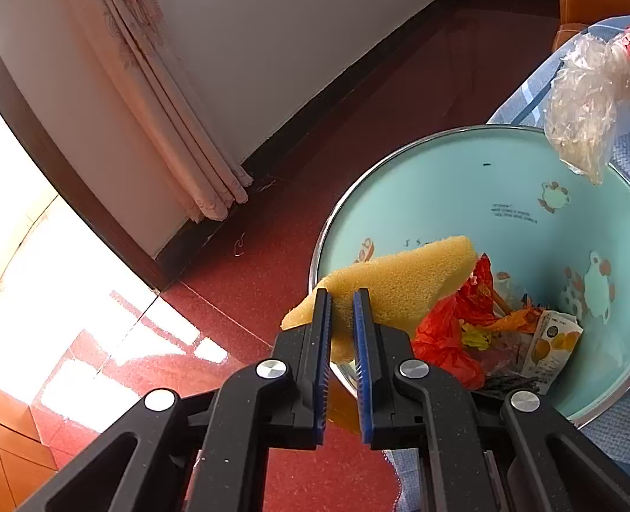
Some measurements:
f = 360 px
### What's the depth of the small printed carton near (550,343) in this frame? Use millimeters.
Roughly 276 mm

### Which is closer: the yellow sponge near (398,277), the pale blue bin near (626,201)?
The yellow sponge

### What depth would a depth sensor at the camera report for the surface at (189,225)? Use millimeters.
Roughly 1126 mm

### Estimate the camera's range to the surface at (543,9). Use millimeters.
Roughly 1625 mm

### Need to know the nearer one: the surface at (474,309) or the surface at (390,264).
The surface at (390,264)

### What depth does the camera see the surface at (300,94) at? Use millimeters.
Roughly 1340 mm

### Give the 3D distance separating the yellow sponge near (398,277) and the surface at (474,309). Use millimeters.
Roughly 192 mm

